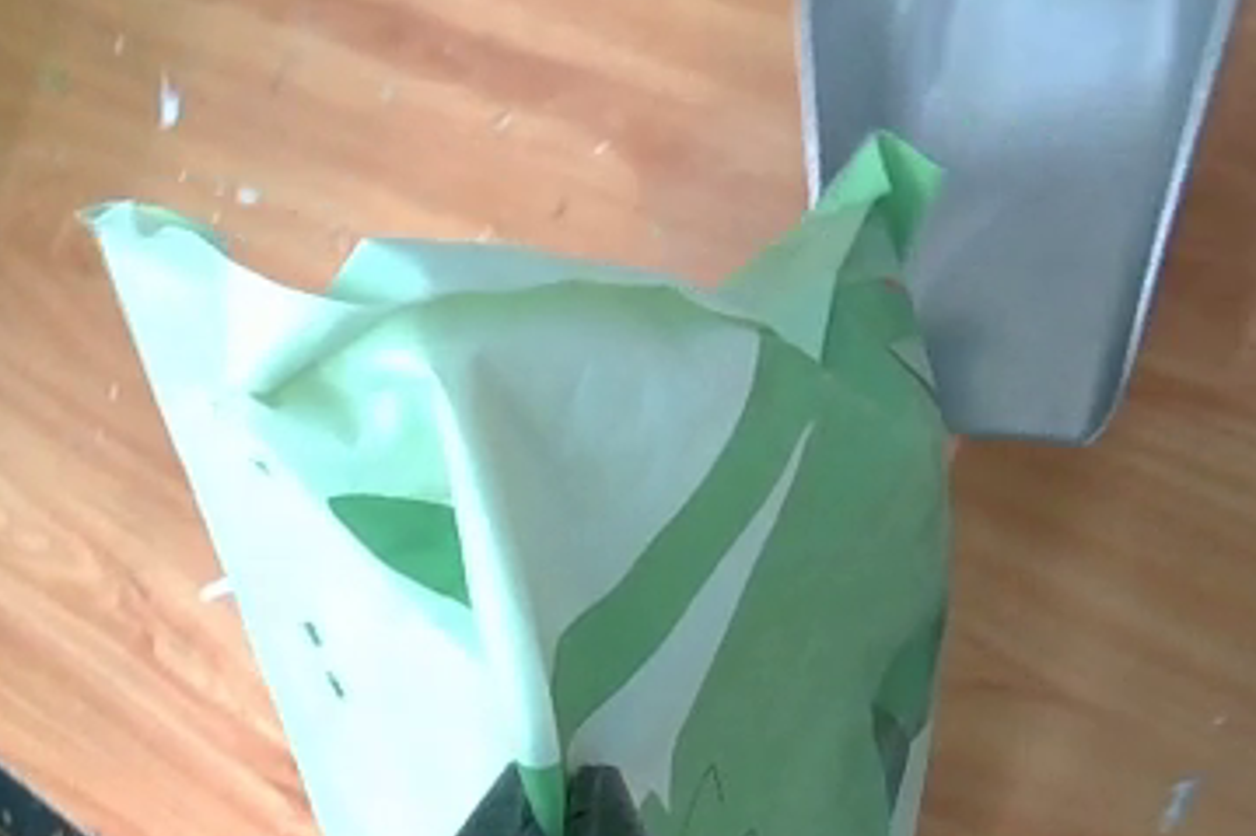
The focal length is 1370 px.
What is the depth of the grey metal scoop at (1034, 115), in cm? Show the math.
Physical size ≈ 7.5 cm
Edge pixels: (806, 115), (1205, 115)
Size in the image = 1205 - 806 = 399 px
Distance = focal length · physical size / size in the image = 1370 · 7.5 / 399 = 25.8 cm
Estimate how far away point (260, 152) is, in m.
0.38
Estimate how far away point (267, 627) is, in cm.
18.0
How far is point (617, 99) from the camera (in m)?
0.33
